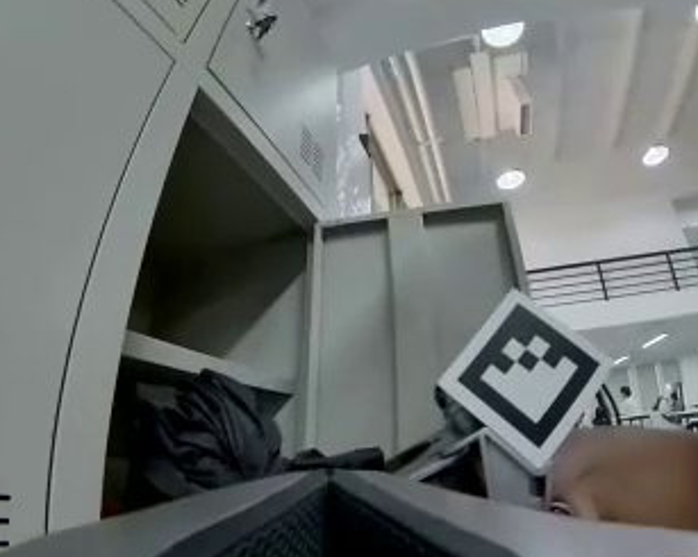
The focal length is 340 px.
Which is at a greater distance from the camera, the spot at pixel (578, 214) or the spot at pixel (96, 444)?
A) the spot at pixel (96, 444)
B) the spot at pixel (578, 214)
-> B) the spot at pixel (578, 214)
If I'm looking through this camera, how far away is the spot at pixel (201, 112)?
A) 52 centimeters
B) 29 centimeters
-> B) 29 centimeters
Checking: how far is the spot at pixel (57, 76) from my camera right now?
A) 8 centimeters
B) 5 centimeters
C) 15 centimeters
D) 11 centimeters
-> C) 15 centimeters
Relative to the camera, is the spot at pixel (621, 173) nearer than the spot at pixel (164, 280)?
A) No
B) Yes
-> A) No
